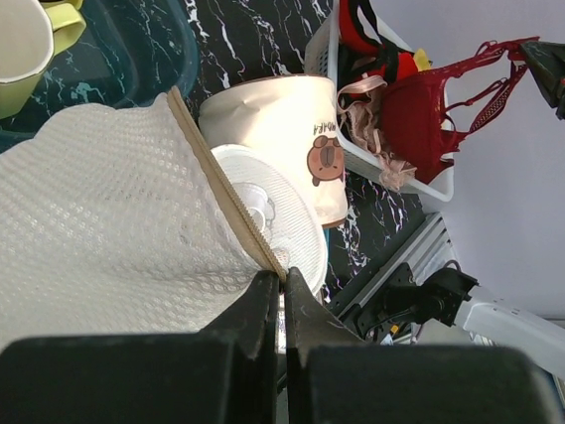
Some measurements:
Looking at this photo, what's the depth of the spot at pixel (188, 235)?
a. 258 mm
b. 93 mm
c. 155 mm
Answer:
c.
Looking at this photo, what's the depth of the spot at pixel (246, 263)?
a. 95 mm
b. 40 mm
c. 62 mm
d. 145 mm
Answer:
d.
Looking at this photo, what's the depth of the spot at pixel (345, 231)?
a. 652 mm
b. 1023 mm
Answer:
a.
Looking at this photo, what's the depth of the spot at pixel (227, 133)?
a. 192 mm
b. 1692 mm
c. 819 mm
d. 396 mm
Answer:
d.
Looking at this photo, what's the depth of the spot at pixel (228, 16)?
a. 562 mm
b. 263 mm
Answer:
a.
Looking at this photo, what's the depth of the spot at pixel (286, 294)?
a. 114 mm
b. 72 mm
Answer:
a.
